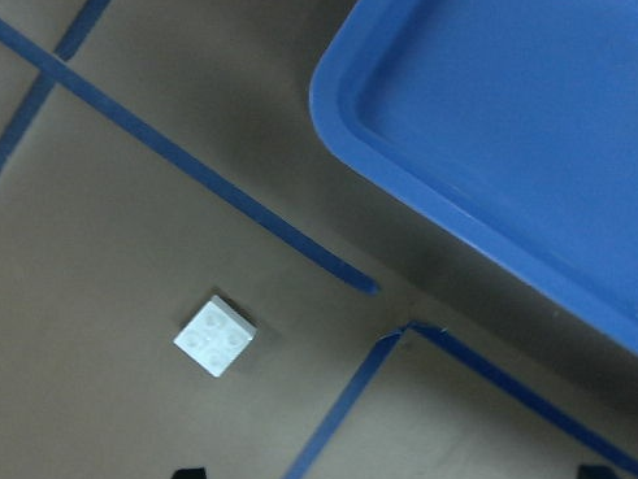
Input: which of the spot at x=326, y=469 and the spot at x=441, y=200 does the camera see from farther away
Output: The spot at x=326, y=469.
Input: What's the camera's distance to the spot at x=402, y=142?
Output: Around 34.3 cm.
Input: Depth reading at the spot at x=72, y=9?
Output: The depth is 33.8 cm.
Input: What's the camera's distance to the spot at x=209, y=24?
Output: The spot at x=209, y=24 sits about 33.9 cm away.
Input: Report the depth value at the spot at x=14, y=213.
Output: I'd estimate 35.0 cm.
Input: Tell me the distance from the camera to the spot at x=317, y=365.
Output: 36.0 cm.
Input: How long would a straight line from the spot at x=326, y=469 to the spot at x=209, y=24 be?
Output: That's roughly 26.9 cm.
